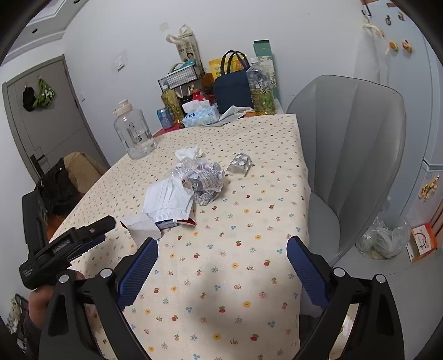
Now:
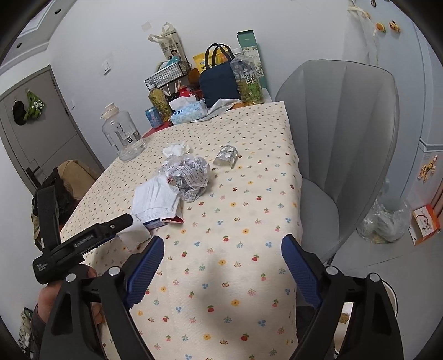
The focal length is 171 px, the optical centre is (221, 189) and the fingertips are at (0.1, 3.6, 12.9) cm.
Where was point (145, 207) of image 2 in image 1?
[158, 207]
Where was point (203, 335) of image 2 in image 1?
[213, 335]
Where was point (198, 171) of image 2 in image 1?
[215, 176]
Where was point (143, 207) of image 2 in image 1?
[155, 207]
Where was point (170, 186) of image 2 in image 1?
[184, 188]
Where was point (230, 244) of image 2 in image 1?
[243, 249]
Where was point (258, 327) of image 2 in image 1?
[267, 328]
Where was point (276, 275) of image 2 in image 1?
[286, 280]
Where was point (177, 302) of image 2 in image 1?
[187, 302]
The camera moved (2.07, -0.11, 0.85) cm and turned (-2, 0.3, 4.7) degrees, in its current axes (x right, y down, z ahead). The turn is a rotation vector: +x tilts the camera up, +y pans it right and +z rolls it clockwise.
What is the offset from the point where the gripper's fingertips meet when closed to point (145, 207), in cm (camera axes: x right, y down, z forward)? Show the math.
Same point in image 1: (158, 207)
Lens distortion: too large to triangulate
Depth by eye ≈ 26.0 cm
Right of the camera ≈ -12.5 cm
Down from the camera ≈ 2.9 cm
From the fingertips = (right, down, depth) - fingertips = (-12.5, 2.9, 26.0) - (0.1, 3.6, 12.9) = (-12.6, -0.7, 13.1) cm
Between the fingers? no
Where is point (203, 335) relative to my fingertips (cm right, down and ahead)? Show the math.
Same point in image 1: (213, 335)
Lens distortion: too large to triangulate
Depth by eye ≈ 12.1 cm
Right of the camera ≈ -1.7 cm
Down from the camera ≈ 14.3 cm
From the fingertips = (right, down, depth) - fingertips = (-1.7, 14.3, 12.1) - (0.1, 3.6, 12.9) = (-1.8, 10.7, -0.8) cm
Between the fingers? no
